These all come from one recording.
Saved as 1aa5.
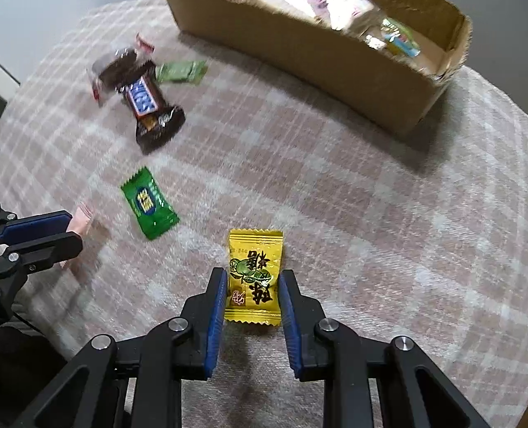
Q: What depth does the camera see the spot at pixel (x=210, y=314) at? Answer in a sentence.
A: The spot at pixel (x=210, y=314) has a depth from the camera of 3.3 in.
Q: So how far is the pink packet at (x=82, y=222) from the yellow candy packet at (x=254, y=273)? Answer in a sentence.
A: A straight line from the pink packet at (x=82, y=222) to the yellow candy packet at (x=254, y=273) would be 4.6 in long.
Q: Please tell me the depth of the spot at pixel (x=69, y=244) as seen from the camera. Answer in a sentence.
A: The spot at pixel (x=69, y=244) lies at roughly 4.7 in from the camera.
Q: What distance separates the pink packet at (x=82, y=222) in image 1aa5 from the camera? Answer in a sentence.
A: The distance from the camera to the pink packet at (x=82, y=222) in image 1aa5 is 5.3 in.
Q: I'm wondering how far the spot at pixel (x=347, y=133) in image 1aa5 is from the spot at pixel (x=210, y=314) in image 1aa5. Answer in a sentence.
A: The distance from the spot at pixel (x=210, y=314) in image 1aa5 to the spot at pixel (x=347, y=133) in image 1aa5 is 5.6 in.
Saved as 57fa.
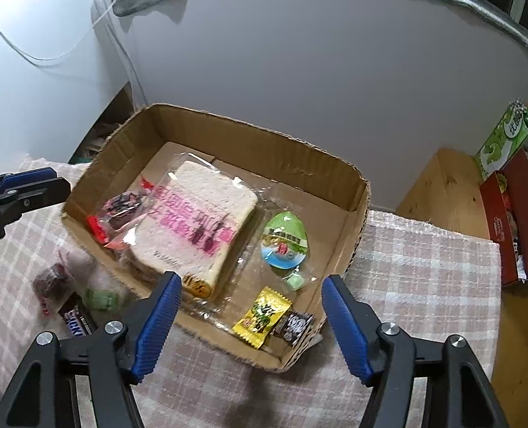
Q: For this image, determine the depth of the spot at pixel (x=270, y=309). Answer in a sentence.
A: The depth at the spot at pixel (x=270, y=309) is 7.8 in.
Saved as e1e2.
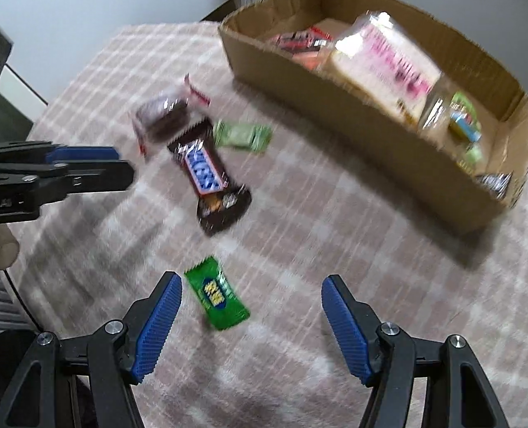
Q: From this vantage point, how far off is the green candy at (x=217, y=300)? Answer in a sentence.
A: The green candy at (x=217, y=300) lies at roughly 6.0 in from the camera.
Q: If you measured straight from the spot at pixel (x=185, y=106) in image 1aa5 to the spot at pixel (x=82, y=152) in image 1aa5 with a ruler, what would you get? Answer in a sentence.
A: The spot at pixel (x=185, y=106) in image 1aa5 and the spot at pixel (x=82, y=152) in image 1aa5 sit about 4.0 in from each other.
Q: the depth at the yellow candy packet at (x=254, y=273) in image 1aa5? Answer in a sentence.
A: The depth of the yellow candy packet at (x=254, y=273) in image 1aa5 is 4.7 in.
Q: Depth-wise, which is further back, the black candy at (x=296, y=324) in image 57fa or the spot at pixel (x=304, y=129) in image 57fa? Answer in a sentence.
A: Measured from the camera, the farther of the black candy at (x=296, y=324) in image 57fa and the spot at pixel (x=304, y=129) in image 57fa is the spot at pixel (x=304, y=129) in image 57fa.
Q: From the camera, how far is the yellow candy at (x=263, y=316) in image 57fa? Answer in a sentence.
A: The yellow candy at (x=263, y=316) in image 57fa is at a depth of 7.6 in.
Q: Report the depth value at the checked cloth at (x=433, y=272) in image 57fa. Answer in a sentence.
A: From where the picture was taken, the checked cloth at (x=433, y=272) in image 57fa is about 8.4 in away.
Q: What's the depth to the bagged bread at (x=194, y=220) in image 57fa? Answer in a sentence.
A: Along the camera's viewing axis, the bagged bread at (x=194, y=220) in image 57fa is 7.9 in out.
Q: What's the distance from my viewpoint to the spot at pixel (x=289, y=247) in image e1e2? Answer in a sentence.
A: The camera sees the spot at pixel (x=289, y=247) in image e1e2 at a depth of 6.5 in.
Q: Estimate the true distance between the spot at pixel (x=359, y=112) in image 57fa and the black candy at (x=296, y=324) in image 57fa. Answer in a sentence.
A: distance from the spot at pixel (x=359, y=112) in image 57fa to the black candy at (x=296, y=324) in image 57fa is roughly 23.4 in
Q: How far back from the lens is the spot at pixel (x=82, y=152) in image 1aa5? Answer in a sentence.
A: Measured from the camera, the spot at pixel (x=82, y=152) in image 1aa5 is 6.9 in away.
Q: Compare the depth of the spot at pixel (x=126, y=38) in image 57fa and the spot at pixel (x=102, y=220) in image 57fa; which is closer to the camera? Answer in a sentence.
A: In the depth comparison of the spot at pixel (x=126, y=38) in image 57fa and the spot at pixel (x=102, y=220) in image 57fa, the closer one is the spot at pixel (x=102, y=220) in image 57fa.
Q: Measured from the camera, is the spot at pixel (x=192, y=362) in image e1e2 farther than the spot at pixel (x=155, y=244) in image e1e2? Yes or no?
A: no
